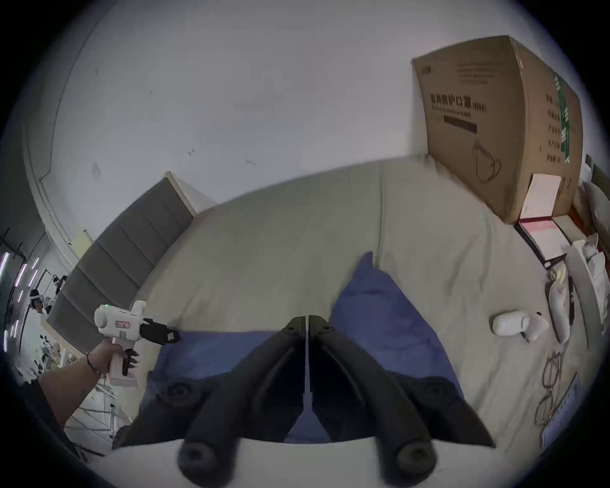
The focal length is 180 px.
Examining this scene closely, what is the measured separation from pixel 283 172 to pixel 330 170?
253mm

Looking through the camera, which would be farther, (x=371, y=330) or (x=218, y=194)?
(x=218, y=194)

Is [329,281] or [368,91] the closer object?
[329,281]

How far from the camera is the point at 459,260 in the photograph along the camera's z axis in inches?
11.04

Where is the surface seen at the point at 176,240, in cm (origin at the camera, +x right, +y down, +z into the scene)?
(-77.9, -2.1, 91.5)

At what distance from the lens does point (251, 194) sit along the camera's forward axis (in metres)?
0.97

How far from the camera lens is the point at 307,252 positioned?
449 millimetres

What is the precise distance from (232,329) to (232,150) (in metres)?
0.89

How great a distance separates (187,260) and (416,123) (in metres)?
1.22

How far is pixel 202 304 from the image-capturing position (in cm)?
42.7

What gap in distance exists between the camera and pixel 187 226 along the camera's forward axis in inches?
41.59

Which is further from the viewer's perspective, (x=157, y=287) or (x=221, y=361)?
(x=157, y=287)

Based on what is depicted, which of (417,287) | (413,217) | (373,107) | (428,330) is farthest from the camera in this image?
(373,107)

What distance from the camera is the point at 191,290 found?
491 millimetres

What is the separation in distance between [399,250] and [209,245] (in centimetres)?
67.8

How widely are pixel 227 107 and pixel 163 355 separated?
3.440 feet

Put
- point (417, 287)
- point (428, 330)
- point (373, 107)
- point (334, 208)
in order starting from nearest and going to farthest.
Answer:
point (428, 330), point (417, 287), point (334, 208), point (373, 107)

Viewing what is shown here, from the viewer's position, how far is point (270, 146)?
823 mm

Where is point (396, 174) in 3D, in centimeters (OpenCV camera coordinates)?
(35.9, -27.6, 61.8)

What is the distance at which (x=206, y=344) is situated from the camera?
325 mm

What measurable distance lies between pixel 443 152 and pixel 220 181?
118.4 cm

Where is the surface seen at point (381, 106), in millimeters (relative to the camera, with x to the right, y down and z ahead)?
(347, -627, 619)

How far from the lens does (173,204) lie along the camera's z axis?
0.97m
